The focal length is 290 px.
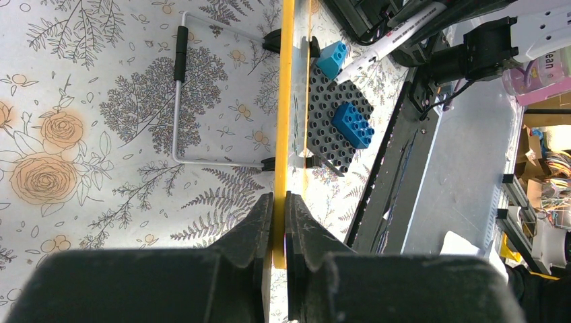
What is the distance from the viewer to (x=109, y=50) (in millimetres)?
249

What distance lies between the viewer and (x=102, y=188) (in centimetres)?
24.3

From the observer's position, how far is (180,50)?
0.281 meters

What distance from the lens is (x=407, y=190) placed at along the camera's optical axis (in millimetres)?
520

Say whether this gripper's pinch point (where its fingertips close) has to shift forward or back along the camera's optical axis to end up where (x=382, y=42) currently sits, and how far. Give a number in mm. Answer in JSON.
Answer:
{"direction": "forward", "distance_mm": 22}

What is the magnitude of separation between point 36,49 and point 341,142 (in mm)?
333

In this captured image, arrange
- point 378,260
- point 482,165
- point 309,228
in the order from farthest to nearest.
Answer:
point 482,165
point 309,228
point 378,260

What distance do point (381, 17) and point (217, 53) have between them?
0.272 m

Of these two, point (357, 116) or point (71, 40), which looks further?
point (357, 116)

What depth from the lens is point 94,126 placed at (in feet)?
0.792

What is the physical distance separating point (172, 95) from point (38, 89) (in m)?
0.100

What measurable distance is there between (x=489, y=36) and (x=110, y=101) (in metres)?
0.542

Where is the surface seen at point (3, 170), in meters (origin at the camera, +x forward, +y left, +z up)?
(0.207, 0.205, -0.004)

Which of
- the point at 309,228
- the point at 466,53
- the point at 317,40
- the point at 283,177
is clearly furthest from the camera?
the point at 466,53

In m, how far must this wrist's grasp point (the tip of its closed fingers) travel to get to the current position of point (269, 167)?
0.191

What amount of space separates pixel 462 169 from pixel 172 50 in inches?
25.71

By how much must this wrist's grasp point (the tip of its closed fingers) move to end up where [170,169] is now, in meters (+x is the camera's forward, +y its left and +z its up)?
(0.128, 0.110, 0.014)

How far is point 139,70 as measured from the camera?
0.263 metres

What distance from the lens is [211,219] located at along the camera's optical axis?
0.300 metres

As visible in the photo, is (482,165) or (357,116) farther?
(482,165)

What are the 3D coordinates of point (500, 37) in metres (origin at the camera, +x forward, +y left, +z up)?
(0.447, -0.334, 0.199)

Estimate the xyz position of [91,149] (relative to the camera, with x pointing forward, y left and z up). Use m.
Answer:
(0.239, 0.163, 0.012)

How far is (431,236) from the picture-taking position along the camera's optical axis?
568mm

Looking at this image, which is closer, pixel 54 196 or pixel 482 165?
pixel 54 196

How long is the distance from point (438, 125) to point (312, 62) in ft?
1.157

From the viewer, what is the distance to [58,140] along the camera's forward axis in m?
0.227

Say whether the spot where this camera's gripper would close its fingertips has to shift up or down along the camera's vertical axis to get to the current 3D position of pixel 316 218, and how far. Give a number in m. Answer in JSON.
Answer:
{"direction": "down", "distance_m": 0.053}
